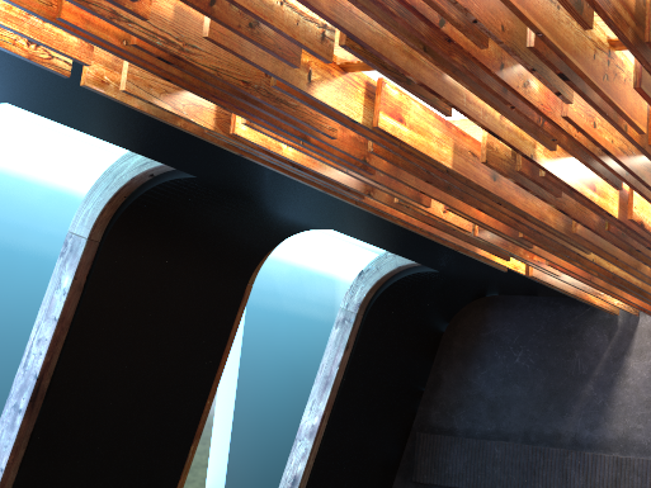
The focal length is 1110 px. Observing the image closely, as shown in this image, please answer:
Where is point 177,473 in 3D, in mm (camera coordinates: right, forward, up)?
(-1035, 7869, -1587)

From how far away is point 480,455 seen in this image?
10304 millimetres

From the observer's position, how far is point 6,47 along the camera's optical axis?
12.7 feet

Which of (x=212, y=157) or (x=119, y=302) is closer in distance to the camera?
(x=212, y=157)

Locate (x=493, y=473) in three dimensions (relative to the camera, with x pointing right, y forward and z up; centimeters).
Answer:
(149, 1021, -204)

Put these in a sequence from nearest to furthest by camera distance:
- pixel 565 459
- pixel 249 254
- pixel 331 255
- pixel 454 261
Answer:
1. pixel 249 254
2. pixel 454 261
3. pixel 565 459
4. pixel 331 255

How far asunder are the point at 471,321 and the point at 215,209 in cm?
422

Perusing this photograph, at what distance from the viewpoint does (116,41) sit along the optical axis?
366 centimetres

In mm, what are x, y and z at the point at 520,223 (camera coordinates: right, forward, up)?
(1068, 6137, 116)

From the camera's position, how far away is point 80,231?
659 centimetres

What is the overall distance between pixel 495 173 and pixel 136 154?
222 centimetres

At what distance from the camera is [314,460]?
941 centimetres

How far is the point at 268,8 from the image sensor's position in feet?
10.9

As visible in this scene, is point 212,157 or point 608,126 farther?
point 212,157

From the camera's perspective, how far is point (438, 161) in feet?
15.9

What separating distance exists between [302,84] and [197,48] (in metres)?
0.42

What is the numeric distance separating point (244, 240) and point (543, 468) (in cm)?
397

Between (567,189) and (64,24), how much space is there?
264cm

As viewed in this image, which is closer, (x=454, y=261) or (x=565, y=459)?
(x=454, y=261)

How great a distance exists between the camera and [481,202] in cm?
567

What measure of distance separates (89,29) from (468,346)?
24.6 feet

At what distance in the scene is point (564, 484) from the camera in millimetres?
9877

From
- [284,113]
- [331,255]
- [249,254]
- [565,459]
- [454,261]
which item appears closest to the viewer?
[284,113]
